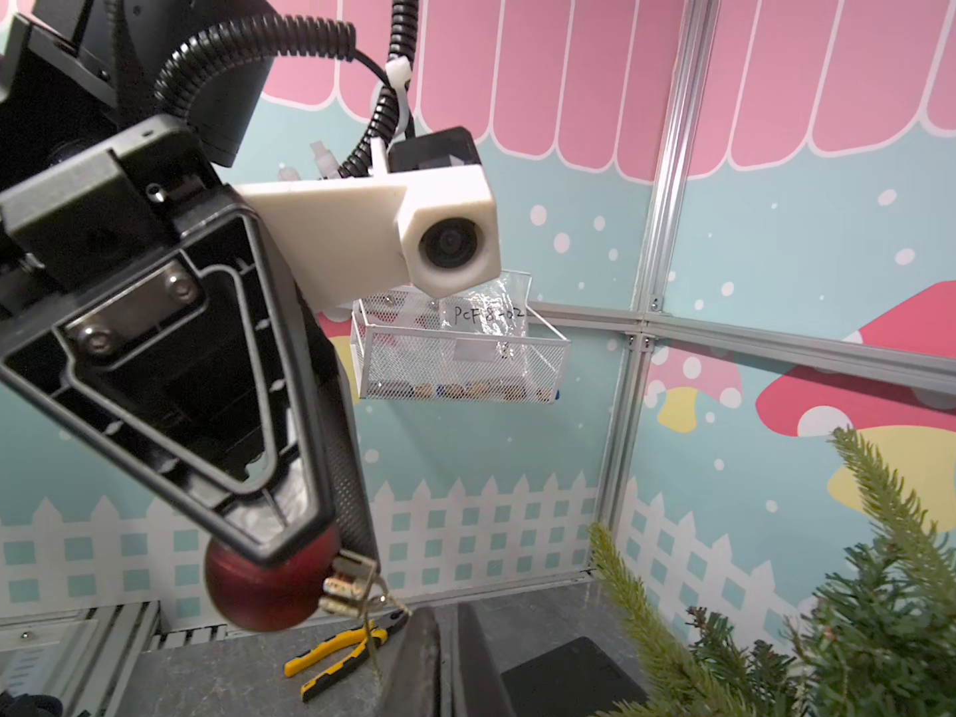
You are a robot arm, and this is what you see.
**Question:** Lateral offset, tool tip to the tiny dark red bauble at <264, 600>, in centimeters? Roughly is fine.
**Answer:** left 4 cm

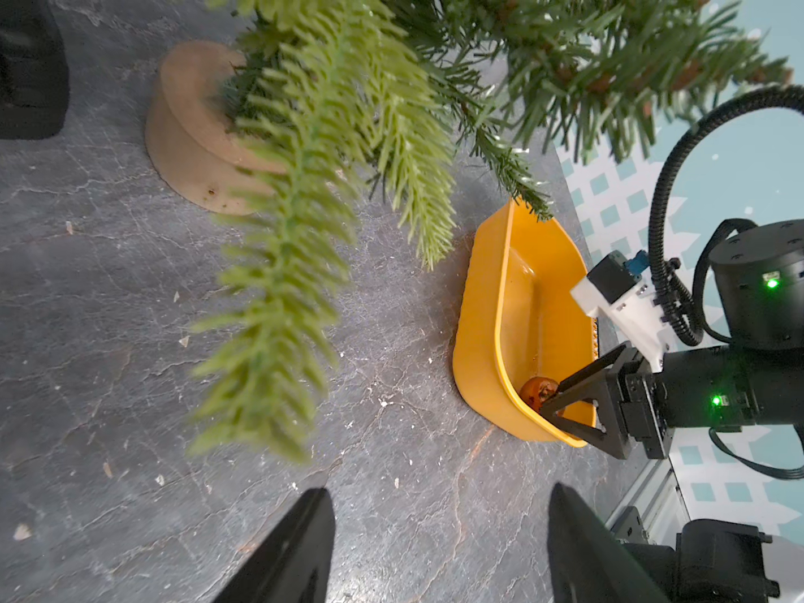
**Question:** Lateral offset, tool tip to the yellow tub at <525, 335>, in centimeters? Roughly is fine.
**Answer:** right 11 cm

